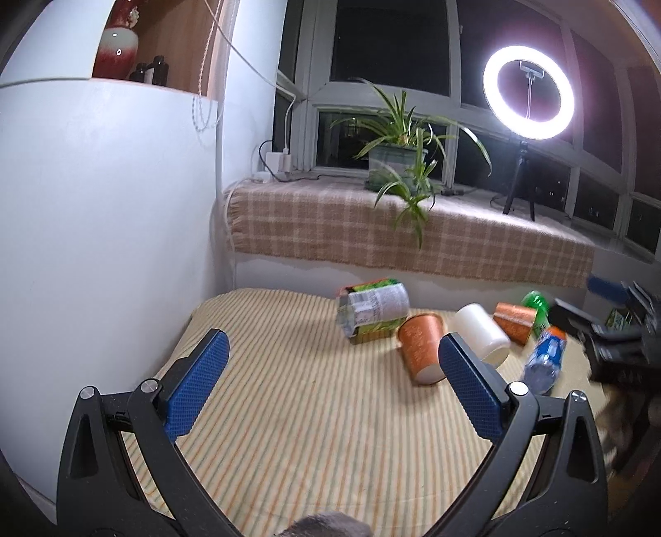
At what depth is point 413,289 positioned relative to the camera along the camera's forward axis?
0.514m

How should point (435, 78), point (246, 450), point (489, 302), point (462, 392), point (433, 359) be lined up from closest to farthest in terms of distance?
point (462, 392), point (246, 450), point (433, 359), point (489, 302), point (435, 78)

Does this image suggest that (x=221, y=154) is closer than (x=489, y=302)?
Yes

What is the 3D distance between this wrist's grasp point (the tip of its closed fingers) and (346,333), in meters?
0.274

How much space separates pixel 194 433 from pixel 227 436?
0.127 ft

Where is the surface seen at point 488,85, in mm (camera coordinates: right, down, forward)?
(401, -448, 437)

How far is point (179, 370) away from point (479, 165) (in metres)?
1.389

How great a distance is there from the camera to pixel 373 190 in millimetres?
569

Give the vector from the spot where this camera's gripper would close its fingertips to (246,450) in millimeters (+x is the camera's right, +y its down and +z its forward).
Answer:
(-88, 160, 67)

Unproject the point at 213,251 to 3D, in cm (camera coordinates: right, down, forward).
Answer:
(-25.2, -2.2, 50.6)

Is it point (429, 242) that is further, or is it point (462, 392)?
point (429, 242)

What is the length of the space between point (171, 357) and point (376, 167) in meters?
0.568

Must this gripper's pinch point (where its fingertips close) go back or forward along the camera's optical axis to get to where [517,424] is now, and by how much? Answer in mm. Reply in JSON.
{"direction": "back", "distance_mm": 84}

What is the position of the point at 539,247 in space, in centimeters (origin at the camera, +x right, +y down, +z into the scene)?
(47.0, -3.2, 43.0)

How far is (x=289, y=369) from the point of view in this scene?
1.044ft

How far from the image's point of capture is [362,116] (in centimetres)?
108.4

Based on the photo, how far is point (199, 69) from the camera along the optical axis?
0.362 m

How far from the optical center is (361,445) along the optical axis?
0.219 meters

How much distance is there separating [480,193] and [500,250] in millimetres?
853

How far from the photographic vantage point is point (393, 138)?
0.523m

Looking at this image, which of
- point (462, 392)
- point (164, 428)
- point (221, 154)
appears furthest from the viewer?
point (221, 154)

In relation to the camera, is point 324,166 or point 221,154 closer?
point 221,154

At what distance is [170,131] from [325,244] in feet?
1.174

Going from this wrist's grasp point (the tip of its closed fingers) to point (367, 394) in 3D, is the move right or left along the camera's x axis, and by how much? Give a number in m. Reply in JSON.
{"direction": "right", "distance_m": 0.045}

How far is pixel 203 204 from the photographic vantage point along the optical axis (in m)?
0.446

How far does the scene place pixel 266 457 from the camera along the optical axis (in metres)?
0.195

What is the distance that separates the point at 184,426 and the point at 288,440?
206mm
